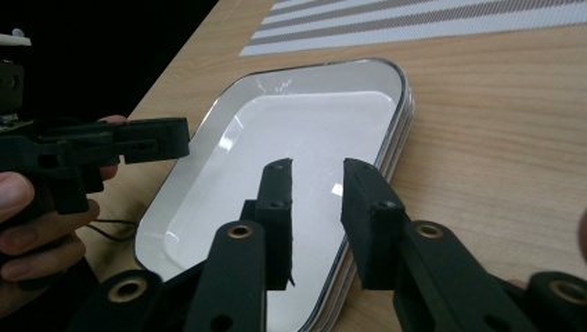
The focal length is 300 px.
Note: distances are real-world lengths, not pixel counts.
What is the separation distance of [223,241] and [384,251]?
38 mm

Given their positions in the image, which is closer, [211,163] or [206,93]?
[211,163]

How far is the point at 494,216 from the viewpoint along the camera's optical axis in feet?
0.39

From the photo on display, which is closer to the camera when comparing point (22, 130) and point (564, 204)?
point (564, 204)

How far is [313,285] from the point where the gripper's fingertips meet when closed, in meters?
0.06

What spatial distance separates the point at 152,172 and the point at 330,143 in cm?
20.4

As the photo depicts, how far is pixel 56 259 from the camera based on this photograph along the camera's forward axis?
0.20 meters

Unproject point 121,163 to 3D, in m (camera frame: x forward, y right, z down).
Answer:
(0.354, -0.203, -0.002)

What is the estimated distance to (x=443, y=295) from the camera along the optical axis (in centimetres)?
5.1

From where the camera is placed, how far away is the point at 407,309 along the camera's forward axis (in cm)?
6.6

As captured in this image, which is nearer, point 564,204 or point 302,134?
point 564,204

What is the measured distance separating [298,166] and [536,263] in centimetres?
11.9

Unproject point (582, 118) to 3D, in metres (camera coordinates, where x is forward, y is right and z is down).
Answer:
(0.121, 0.117, -0.019)

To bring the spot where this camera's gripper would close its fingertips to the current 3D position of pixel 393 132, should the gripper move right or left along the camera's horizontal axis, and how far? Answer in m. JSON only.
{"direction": "right", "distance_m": 0.032}

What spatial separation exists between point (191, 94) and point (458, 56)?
0.28 metres

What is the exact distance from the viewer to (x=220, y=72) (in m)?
0.33

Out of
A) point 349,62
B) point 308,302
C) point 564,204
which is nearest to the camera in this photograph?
point 564,204

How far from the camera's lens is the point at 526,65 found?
5.70 inches

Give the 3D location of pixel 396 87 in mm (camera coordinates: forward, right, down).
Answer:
(159, 55, -41)

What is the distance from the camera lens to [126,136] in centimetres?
18.5

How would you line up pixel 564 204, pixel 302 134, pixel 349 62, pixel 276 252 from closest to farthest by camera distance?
pixel 276 252
pixel 564 204
pixel 349 62
pixel 302 134

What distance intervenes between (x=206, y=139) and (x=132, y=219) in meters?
0.12

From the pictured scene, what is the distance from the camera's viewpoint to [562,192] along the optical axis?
112 millimetres

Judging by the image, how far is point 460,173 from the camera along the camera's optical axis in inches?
5.34

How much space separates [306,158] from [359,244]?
0.11 m

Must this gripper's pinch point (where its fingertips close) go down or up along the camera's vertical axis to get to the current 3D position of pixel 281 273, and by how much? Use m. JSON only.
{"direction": "down", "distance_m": 0.020}

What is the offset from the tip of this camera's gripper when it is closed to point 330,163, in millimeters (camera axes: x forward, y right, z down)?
(59, 12, -8)
